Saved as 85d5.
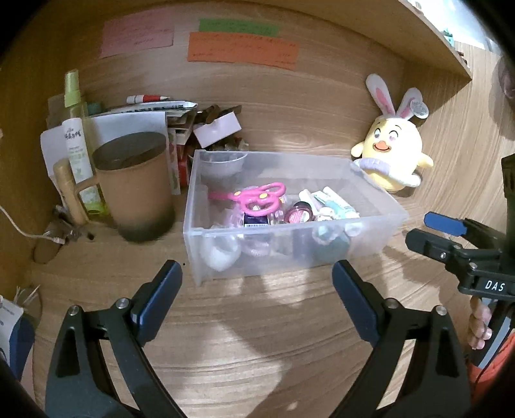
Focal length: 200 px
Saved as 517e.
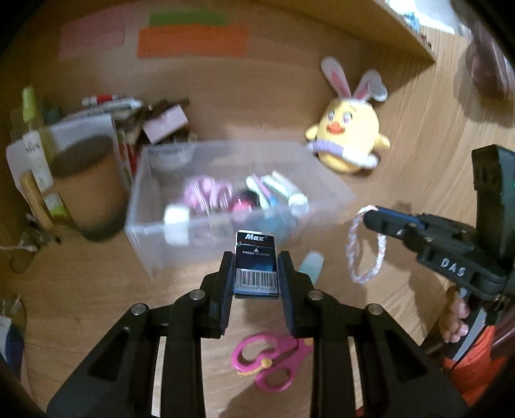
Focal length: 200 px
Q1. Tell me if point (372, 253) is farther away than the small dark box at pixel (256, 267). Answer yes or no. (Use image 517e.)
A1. yes

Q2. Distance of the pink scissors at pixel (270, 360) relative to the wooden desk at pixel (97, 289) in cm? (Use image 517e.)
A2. ~20.0 cm

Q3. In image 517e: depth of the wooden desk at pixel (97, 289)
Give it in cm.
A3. ~15.6 cm

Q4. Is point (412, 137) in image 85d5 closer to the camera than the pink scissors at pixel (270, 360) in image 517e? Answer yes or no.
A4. no

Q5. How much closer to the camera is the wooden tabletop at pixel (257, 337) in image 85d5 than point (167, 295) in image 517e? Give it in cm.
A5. 2.8 cm

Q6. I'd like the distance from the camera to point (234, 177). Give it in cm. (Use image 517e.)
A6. ~34.1 cm

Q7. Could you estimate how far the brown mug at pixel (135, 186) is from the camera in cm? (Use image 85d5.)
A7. ~17.2 cm

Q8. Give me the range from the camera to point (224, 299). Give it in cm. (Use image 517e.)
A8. ~7.5 cm

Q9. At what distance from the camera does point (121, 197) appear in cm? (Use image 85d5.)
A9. ~17.1 cm

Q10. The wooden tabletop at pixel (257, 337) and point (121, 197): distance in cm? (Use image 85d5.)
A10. ~19.2 cm

